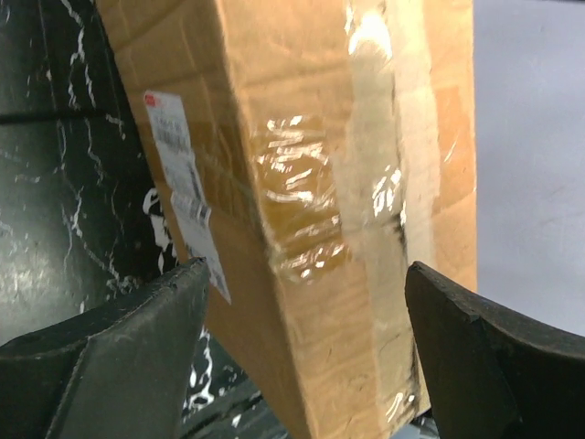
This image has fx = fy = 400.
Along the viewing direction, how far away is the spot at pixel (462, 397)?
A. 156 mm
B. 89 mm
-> B
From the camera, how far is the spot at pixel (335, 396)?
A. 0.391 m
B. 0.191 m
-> B
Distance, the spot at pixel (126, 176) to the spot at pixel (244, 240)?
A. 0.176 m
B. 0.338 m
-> A
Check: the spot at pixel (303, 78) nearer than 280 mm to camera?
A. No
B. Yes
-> B
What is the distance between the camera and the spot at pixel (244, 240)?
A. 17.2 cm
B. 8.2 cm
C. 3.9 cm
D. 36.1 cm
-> A
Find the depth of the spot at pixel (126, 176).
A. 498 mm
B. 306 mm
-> B
